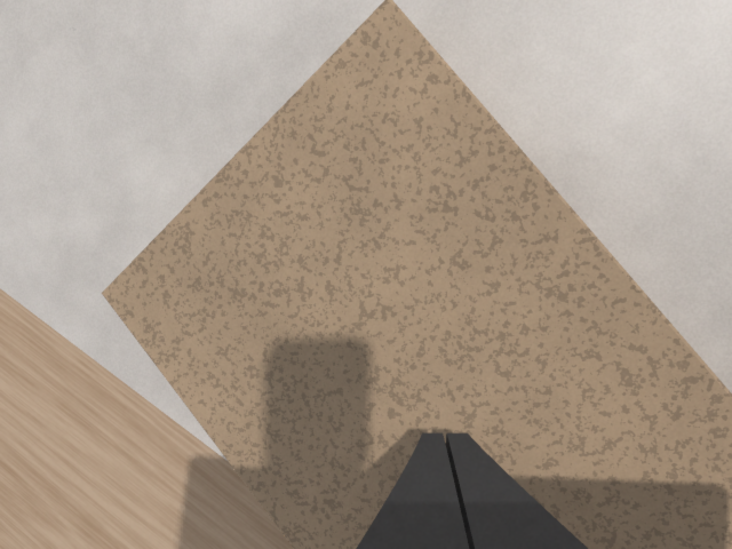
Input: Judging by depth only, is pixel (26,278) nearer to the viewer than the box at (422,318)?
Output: No.
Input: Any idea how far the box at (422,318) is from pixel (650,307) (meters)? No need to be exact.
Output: Approx. 0.06 meters.
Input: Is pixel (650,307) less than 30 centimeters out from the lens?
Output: Yes.
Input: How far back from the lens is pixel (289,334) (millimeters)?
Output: Approx. 158 millimeters.
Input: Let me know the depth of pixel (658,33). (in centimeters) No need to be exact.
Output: Approx. 15 centimeters.
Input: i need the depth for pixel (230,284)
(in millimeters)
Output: Approx. 162 millimeters.
